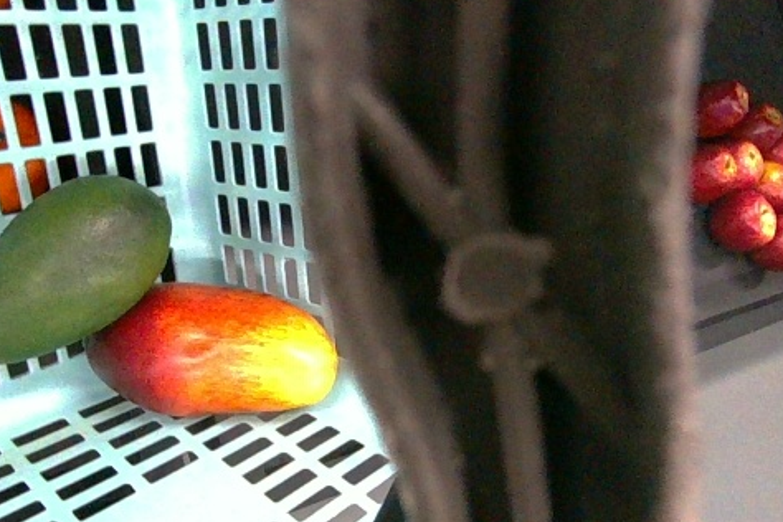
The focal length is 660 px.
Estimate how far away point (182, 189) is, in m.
0.33
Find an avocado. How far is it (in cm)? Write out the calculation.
Position in the image: (86, 250)
Opposite edges: (9, 225), (108, 324)
Apparent span = √((108 - 9)² + (324 - 225)²) = 140 px
Actual span ≈ 5.4 cm
Distance from the camera = focal length · actual span / apparent span = 660 · 5.4 / 140 = 25.5 cm
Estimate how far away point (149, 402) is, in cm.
28.6
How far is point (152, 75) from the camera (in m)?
0.31
